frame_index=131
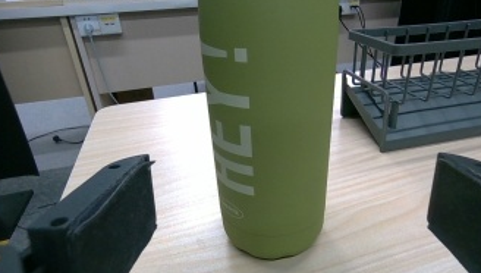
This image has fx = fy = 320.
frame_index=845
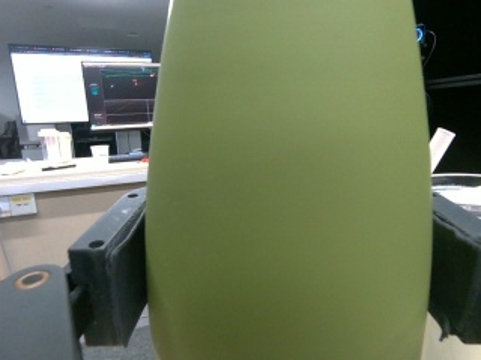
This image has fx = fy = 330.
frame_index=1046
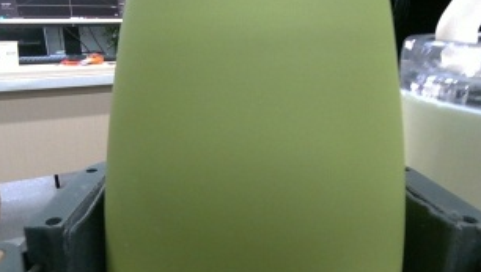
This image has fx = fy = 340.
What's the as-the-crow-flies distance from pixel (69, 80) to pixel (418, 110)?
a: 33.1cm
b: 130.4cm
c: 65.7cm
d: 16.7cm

b

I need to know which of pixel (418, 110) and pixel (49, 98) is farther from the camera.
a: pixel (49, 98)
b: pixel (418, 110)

a

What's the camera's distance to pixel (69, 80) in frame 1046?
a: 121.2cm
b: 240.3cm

a

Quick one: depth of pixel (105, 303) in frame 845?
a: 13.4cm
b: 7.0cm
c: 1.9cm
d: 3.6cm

b

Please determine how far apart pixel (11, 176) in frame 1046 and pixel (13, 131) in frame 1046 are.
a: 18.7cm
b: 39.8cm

a

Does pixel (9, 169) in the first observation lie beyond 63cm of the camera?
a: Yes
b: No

a

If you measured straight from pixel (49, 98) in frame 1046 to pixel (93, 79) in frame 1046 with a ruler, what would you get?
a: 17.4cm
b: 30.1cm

a

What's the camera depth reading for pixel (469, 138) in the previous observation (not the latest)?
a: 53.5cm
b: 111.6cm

b

